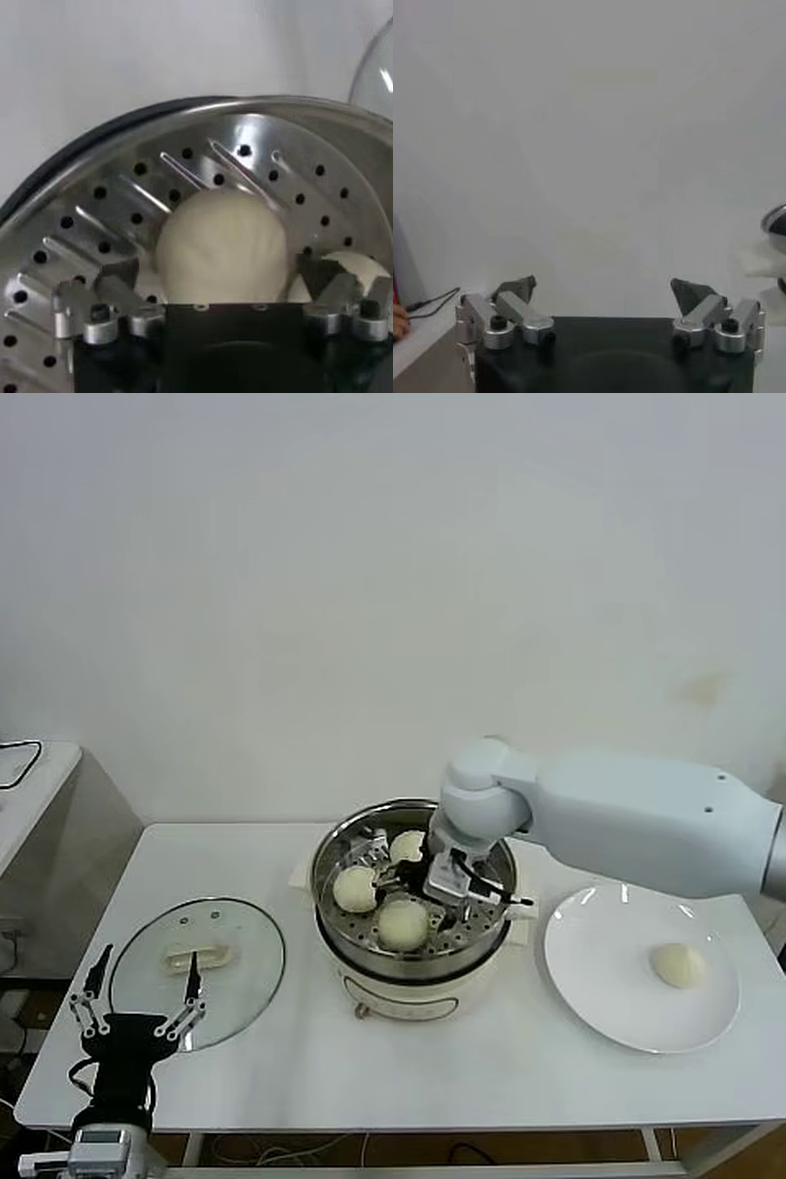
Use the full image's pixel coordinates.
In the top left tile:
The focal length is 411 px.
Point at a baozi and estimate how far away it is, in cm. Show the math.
Pixel: (221, 240)
Endpoints: (157, 245), (286, 245)
Apparent size = 286 - 157 = 129 px
Actual size ≈ 7.8 cm
Distance from the camera = focal length * actual size / apparent size = 411 * 7.8 / 129 = 24.9 cm
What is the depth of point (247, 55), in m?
0.39
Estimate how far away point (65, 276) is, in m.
0.22
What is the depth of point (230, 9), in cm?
38.4
